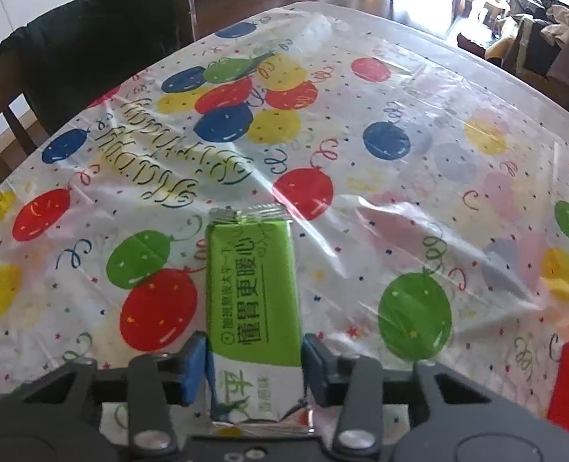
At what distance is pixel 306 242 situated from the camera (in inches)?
7.98

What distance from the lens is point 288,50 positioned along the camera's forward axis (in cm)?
33.1

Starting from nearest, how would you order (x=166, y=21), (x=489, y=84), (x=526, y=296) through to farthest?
(x=526, y=296) → (x=489, y=84) → (x=166, y=21)

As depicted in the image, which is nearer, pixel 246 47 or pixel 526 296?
pixel 526 296

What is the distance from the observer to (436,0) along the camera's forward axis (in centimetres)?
267.6

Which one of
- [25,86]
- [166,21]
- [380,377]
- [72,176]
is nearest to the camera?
[380,377]

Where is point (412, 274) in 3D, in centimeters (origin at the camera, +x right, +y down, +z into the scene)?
(7.7, 2.5, 19.6)

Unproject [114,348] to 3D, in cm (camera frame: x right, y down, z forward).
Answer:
(-9.1, 6.2, 16.4)

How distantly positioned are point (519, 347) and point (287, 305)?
153 mm

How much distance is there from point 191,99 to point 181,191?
0.110 m

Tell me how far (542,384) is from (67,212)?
33.8 cm

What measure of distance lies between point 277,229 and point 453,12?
3.696 meters

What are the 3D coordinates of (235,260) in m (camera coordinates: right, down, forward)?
(-0.022, 0.013, 0.157)

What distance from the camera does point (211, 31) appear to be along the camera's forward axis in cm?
193.5

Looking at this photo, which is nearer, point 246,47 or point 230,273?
point 230,273

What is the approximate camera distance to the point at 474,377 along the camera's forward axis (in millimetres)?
161

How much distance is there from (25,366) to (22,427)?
154 millimetres

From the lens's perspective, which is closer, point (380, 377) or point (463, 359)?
point (380, 377)

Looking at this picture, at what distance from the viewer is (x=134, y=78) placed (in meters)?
0.307

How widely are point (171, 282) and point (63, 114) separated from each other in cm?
44.2

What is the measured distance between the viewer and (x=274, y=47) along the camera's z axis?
0.332m

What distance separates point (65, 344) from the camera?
16.2 cm

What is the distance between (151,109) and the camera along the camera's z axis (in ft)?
0.905
